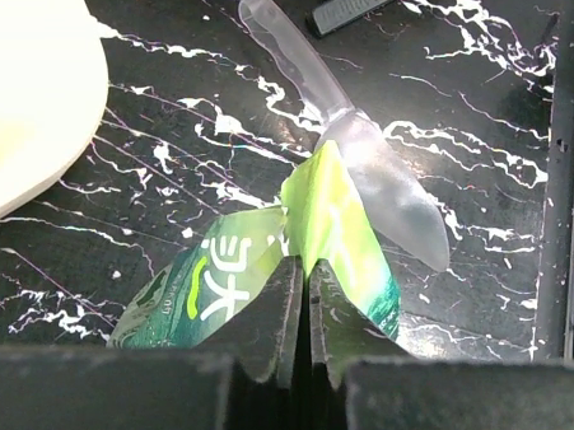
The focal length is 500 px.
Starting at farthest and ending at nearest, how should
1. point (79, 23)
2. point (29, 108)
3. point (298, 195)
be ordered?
1. point (79, 23)
2. point (29, 108)
3. point (298, 195)

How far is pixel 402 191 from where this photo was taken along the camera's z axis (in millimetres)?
358

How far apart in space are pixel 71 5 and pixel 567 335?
0.395 m

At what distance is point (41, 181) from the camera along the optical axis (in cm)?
22.8

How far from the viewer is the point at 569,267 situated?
38.7 centimetres

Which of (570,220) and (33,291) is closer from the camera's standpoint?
(33,291)

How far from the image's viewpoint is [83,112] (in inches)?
9.41

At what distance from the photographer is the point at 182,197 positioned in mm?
323

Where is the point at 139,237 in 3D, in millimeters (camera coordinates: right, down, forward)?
(-91, 14, 311)

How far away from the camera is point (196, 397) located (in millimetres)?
33

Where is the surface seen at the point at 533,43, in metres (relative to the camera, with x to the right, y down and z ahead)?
(0.220, -0.152, 0.426)

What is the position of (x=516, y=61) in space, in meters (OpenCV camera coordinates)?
(0.198, -0.132, 0.415)

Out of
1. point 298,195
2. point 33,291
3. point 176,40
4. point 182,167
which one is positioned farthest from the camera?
point 176,40

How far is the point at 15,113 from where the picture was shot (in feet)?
0.707

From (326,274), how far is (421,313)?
0.230m

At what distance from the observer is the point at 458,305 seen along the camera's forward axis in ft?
1.134

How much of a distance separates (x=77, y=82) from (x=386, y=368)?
0.799 feet

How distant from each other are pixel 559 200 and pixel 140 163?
0.333 meters

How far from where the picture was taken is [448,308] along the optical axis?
34.4 cm

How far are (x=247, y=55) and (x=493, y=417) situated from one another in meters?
0.354

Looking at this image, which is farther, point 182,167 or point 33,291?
point 182,167

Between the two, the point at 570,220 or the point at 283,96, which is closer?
the point at 283,96

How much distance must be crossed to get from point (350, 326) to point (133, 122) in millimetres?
272
